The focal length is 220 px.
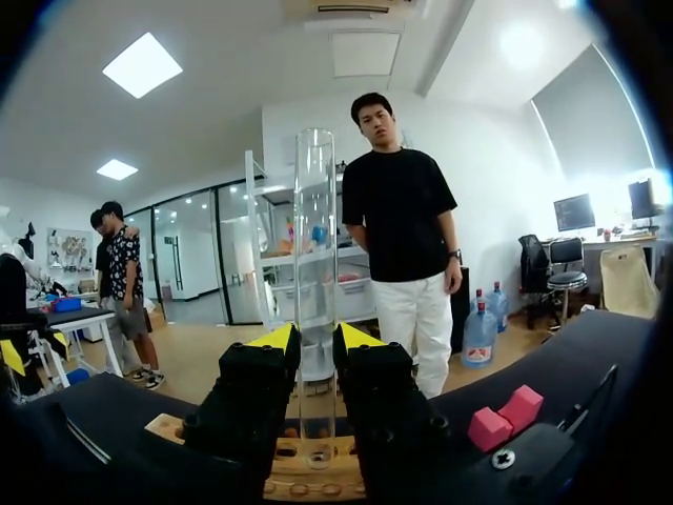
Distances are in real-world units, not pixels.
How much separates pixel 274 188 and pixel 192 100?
145.3 cm

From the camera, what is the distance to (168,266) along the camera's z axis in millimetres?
3719

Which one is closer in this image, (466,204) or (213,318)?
(466,204)

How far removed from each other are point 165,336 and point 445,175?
417.7cm

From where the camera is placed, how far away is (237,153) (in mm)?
2868

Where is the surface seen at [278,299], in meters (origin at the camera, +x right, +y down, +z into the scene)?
(-0.280, 0.339, 1.346)

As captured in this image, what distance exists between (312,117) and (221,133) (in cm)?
124.9

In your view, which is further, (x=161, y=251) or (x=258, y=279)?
(x=161, y=251)

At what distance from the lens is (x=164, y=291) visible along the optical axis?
3658 mm

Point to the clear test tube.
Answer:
(313, 264)

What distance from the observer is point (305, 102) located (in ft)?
6.221

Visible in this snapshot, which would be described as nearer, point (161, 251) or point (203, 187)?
point (203, 187)

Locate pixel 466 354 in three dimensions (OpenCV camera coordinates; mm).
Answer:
(1038, 789, 1221)

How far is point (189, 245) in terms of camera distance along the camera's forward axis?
3.617m

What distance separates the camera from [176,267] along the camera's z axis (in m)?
3.734

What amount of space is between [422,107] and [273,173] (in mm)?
1644

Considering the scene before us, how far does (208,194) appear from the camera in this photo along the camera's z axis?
3.443 m

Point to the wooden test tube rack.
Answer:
(317, 475)

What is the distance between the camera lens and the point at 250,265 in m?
3.353
